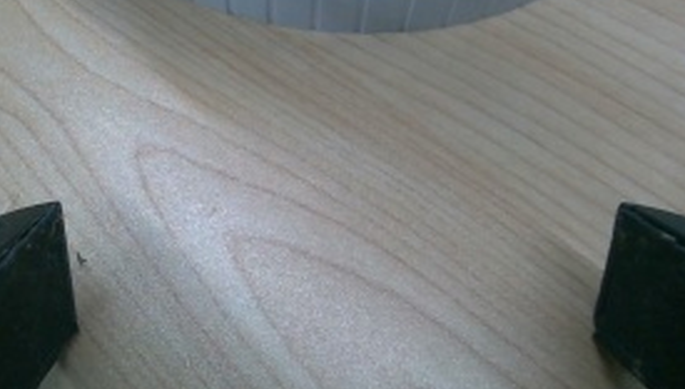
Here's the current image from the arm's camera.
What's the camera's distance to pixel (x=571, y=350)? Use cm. ~9.8 centimetres
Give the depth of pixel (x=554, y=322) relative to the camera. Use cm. ~9.9 centimetres
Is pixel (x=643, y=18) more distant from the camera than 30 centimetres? No
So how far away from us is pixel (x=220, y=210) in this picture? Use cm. ~10.3 centimetres
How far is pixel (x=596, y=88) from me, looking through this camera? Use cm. ~12.4 centimetres
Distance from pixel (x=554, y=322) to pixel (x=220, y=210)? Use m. ~0.064 metres
